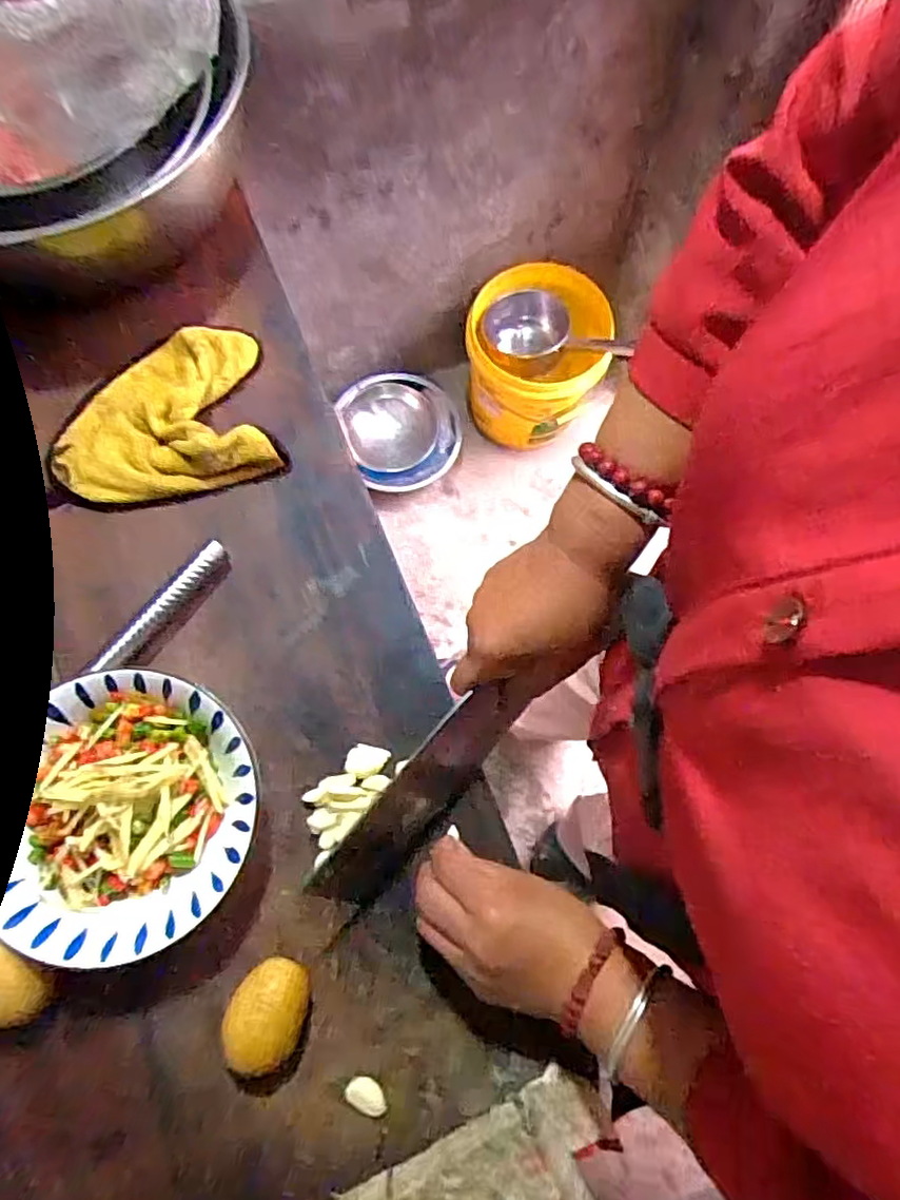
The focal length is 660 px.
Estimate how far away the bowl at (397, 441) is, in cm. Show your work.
Endpoints: (341, 431), (461, 431)
True size ~ 24.4 cm
Apparent size = 461 - 341 = 120 px
Distance from the camera = focal length * true size / apparent size = 660 * 24.4 / 120 = 134.2 cm
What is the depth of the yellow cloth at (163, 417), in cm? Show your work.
Endpoints: (50, 479), (265, 432)
True size ~ 17.9 cm
Apparent size = sqrt((265 - 50)**2 + (479 - 432)**2) = 220 px
Distance from the camera = focal length * true size / apparent size = 660 * 17.9 / 220 = 53.7 cm
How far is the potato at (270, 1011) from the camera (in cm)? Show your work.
Endpoints: (283, 957), (246, 1080)
True size ~ 8.2 cm
Apparent size = sqrt((283 - 246)**2 + (1080 - 957)**2) = 128 px
Distance from the camera = focal length * true size / apparent size = 660 * 8.2 / 128 = 42.3 cm
